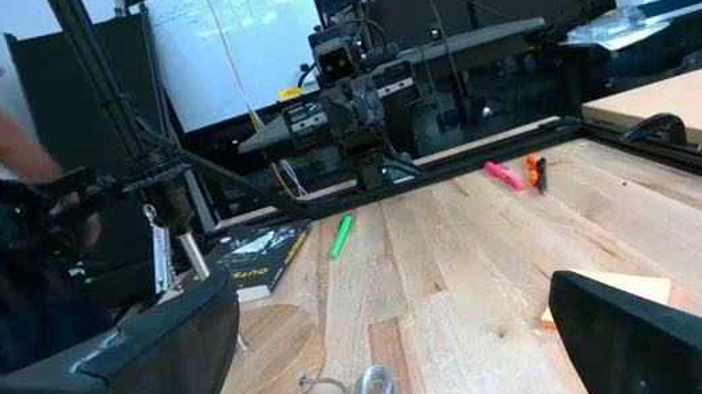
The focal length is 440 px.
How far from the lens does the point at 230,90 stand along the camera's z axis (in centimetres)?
306.6

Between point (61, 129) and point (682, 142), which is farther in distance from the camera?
point (61, 129)

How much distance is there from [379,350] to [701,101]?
792 millimetres

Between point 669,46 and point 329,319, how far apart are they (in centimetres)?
249.4

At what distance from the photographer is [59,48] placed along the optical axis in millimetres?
2642

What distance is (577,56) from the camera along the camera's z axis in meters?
2.231

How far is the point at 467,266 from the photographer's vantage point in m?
0.464

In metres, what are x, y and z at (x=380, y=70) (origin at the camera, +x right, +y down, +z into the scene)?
(0.040, -0.168, 0.583)

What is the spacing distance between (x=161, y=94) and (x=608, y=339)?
3.103 m

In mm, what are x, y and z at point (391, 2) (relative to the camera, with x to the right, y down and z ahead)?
(144, -693, 1571)

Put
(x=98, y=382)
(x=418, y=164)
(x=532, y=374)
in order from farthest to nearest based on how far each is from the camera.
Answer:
(x=418, y=164) → (x=532, y=374) → (x=98, y=382)

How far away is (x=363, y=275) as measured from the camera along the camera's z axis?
520mm

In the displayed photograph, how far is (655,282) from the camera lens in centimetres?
33.9

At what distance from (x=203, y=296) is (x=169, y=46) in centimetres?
335.2

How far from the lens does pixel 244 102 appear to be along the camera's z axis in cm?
308.4

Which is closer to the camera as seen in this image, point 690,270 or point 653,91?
point 690,270

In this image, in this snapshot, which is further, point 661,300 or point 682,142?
point 682,142

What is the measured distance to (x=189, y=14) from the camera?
2.969 meters

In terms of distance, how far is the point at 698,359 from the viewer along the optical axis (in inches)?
2.48

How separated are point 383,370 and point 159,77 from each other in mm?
2954

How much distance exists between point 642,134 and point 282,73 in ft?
8.730

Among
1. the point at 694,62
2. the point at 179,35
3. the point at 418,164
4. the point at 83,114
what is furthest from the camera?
the point at 179,35

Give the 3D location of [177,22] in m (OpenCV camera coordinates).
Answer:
(-1.165, -1.178, 2.990)
